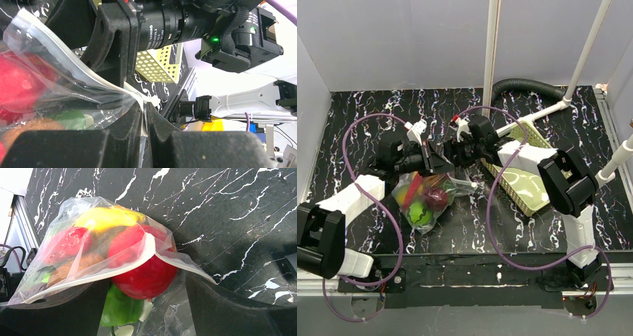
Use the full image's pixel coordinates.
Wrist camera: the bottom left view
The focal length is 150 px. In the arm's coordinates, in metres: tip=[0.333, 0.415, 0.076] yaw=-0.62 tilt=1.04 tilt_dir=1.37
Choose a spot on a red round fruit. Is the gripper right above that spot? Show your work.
Red round fruit: at (147, 273)
Where the gripper would land: (140, 271)
Gap right in the picture ≈ 0.019 m
Gap up in the picture ≈ 0.000 m
Picture right, in the arm's axes = (cos(yaw), sin(yaw)) = (cos(-0.62), sin(-0.62)) = (0.814, -0.581)
Picture up, in the arm's axes = (-sin(yaw), cos(yaw)) = (0.581, 0.814)
Move = gap right × picture right + gap up × picture up = 0.019 × (0.814, -0.581) + 0.000 × (0.581, 0.814) = (0.015, -0.011) m
New position = tip + move = (0.333, 0.415) + (0.015, -0.011) = (0.348, 0.404) m
Length of the move = √(0.015² + (-0.011)²) = 0.019 m
Lined up (within 0.02 m)? 0.019 < 0.02, so yes
